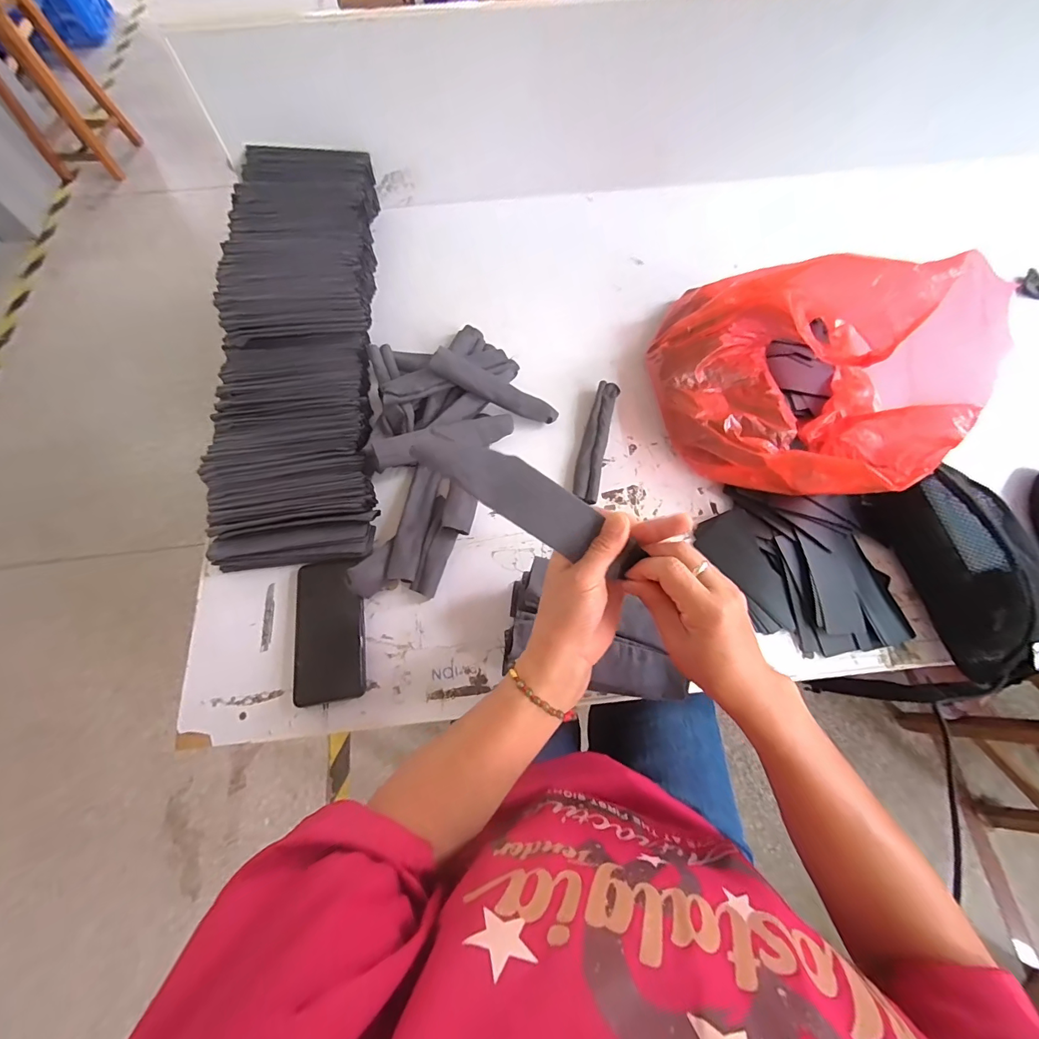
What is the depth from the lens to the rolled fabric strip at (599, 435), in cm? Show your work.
Edges: (607, 381), (582, 500)
Real span across the view ≈ 16.8 cm
Span in pixels = √((607 − 582)² + (500 − 381)²) = 122 px
Focal length ≈ 440 px
Distance = focal length × real span / span in pixels = 440 × 16.8 / 122 = 60.6 cm
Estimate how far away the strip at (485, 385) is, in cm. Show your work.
Edges: (433, 355), (551, 422)
Real span across the view ≈ 18.7 cm
Span in pixels = √((551 − 433)² + (422 − 355)²) = 136 px
Distance = focal length × real span / span in pixels = 440 × 18.7 / 136 = 60.5 cm
